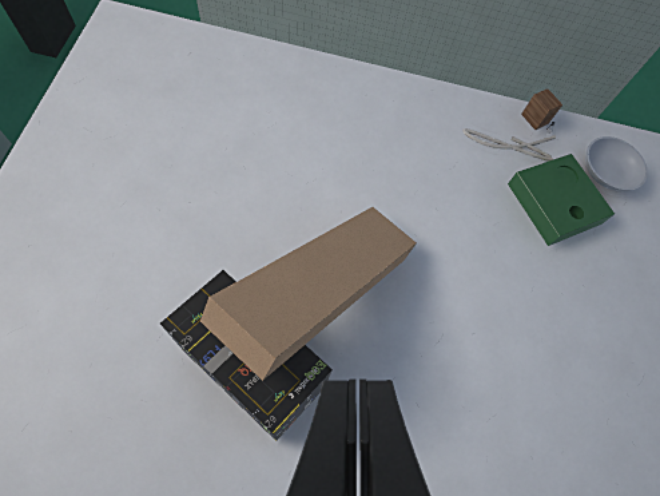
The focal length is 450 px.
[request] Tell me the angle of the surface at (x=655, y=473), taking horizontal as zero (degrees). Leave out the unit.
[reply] 0
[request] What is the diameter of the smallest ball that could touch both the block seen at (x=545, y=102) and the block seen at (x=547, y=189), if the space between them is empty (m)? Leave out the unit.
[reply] 0.07
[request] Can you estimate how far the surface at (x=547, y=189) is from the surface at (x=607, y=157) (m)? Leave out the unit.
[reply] 0.15
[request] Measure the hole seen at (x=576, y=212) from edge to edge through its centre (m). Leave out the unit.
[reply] 0.02
